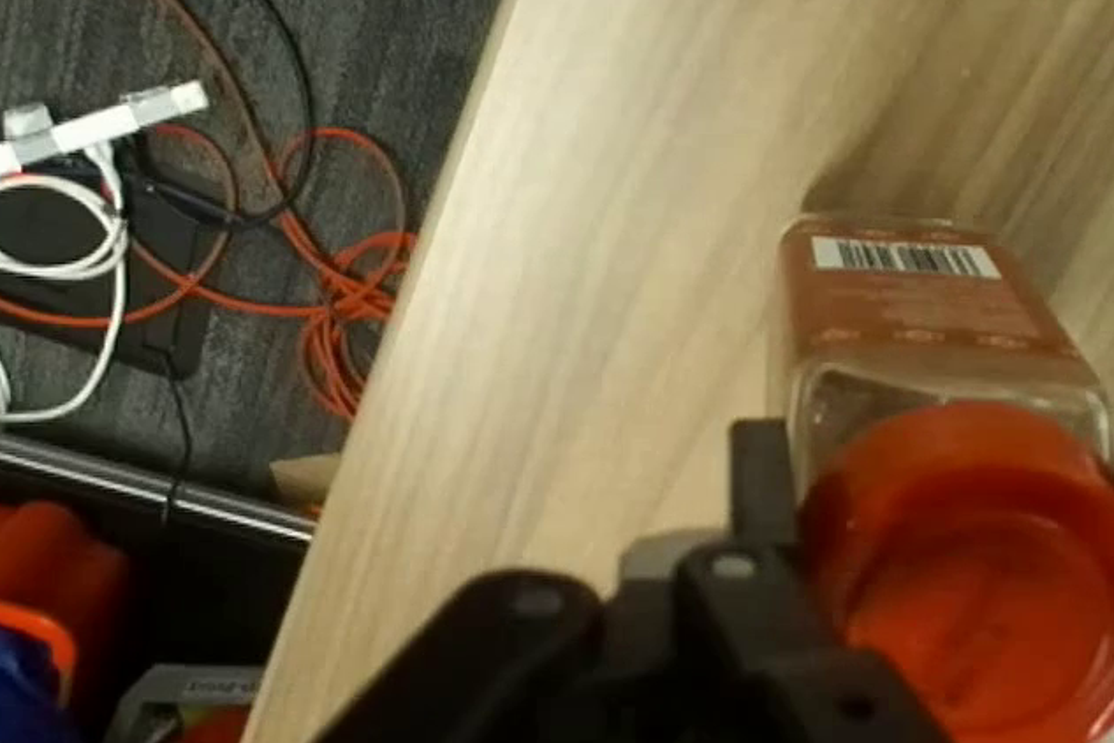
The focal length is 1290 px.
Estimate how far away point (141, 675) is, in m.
1.47
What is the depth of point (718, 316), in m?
0.26
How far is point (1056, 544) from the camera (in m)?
0.15
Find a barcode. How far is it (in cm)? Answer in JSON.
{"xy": [840, 252], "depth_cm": 21.4}
